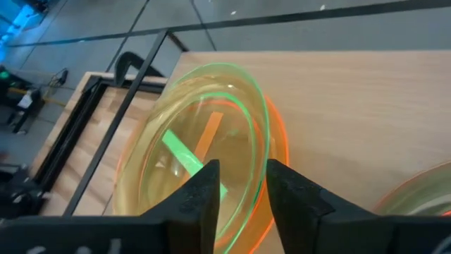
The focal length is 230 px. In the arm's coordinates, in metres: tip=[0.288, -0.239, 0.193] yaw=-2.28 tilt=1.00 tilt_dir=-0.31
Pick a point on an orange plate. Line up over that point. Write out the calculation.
Orange plate: at (280, 145)
Where the gripper would land: (279, 190)
Gap right in the picture ≈ 0.005 m
Gap up in the picture ≈ 0.028 m
Picture right, in the arm's axes = (cos(yaw), sin(yaw)) = (cos(-2.28), sin(-2.28)) = (-0.651, -0.759)
Picture up, in the arm's axes = (-sin(yaw), cos(yaw)) = (0.759, -0.651)
Move = gap right * picture right + gap up * picture up = 0.005 * (-0.651, -0.759) + 0.028 * (0.759, -0.651) = (0.018, -0.022) m
Target = tip + move = (0.288, -0.239) + (0.018, -0.022) = (0.306, -0.261) m
Distance to move = sqrt(0.018^2 + (-0.022)^2) = 0.028 m
Lined up to begin with (within 0.02 m)? 0.028 >= 0.02, so no
